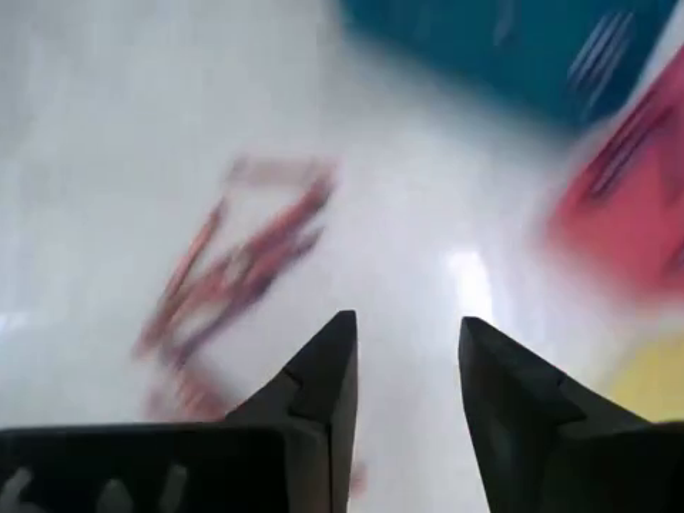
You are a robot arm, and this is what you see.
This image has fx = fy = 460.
i need the depth for point (559,46) 16.3 inches
Is point (150,151) nearer to the camera than point (282,388), or the other way round? point (282,388)
Report the depth difference of point (287,52) with respect to point (308,402). 14.6 inches
From where this photo was taken, how far away is point (378,406)? 14.0 inches
Say the depth of point (480,429). 3.5 inches
Point (480,429) is how far from point (559,46)? 17.1 inches
Can you estimate how far point (287,52) is from point (308,402)? 16.9 inches
